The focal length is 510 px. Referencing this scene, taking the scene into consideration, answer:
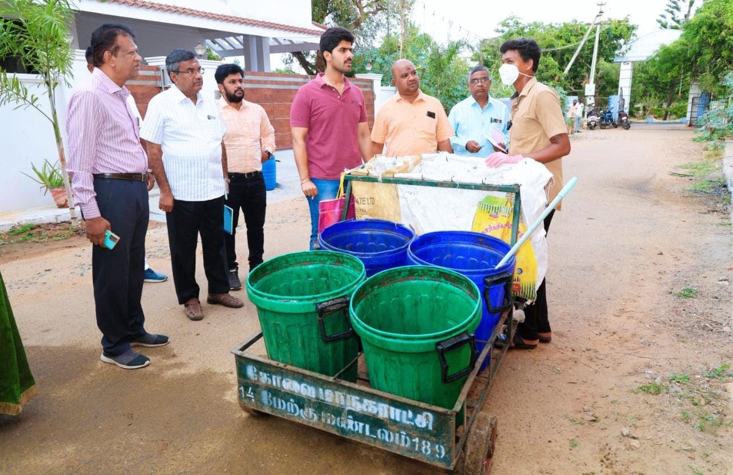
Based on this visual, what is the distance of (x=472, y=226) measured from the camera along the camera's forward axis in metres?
3.09

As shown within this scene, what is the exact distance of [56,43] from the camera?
6039mm

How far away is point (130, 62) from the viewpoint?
296cm

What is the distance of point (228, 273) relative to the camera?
426 cm

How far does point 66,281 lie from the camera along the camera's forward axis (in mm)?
4777

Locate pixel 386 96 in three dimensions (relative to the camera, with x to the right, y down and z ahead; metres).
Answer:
(0.62, -4.29, 15.40)

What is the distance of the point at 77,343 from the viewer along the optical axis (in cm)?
356

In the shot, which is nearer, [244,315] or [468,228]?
[468,228]

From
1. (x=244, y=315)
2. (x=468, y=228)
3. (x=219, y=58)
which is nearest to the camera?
(x=468, y=228)

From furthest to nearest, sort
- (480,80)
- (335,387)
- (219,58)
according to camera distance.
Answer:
(219,58), (480,80), (335,387)

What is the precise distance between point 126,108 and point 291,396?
203cm

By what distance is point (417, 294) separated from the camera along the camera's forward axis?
2.44 metres

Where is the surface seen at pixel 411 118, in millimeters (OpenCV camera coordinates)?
(369, -976, 4156)

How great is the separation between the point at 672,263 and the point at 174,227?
4.57m

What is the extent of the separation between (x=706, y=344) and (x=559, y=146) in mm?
1667

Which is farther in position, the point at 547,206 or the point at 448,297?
the point at 547,206

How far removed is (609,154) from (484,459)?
14332mm

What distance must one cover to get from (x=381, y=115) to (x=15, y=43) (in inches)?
188

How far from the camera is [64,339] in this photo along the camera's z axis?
362 centimetres

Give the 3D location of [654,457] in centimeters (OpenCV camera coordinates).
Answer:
(132, 101, 231)

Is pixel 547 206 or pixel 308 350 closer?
pixel 308 350

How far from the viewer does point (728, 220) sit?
651cm

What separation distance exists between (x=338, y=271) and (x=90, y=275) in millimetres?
3442
